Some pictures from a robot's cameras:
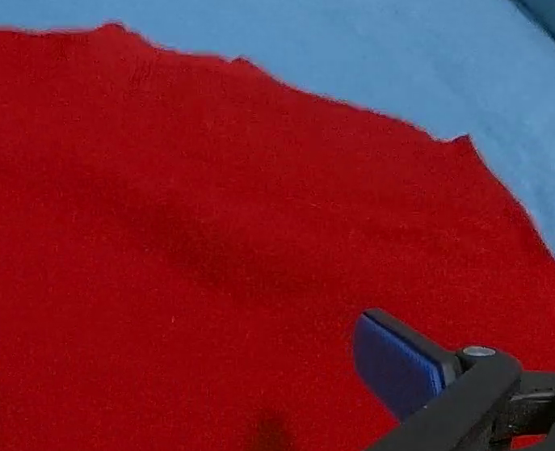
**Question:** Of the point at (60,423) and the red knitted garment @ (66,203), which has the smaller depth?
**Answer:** The point at (60,423).

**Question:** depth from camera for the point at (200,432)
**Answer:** 19 cm.

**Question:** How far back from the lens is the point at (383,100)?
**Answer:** 40 cm.

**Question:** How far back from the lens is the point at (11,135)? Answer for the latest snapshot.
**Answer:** 24 cm.

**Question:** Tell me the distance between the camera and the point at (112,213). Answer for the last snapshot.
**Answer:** 24 cm.

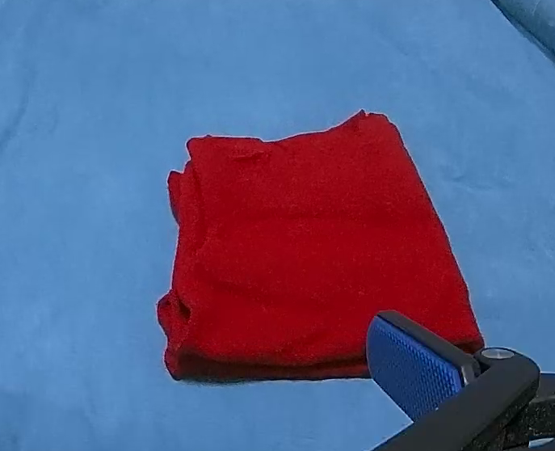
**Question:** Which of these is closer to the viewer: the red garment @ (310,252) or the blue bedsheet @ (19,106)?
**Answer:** The red garment.

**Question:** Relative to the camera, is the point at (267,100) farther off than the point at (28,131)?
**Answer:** Yes.

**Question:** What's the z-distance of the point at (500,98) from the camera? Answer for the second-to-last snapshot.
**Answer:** 50 cm.

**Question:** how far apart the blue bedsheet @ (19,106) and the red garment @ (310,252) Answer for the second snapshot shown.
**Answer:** 37 cm.

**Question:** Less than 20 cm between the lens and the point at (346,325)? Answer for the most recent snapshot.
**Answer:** No.

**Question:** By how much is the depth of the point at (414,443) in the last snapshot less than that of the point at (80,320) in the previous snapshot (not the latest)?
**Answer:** 12 cm.

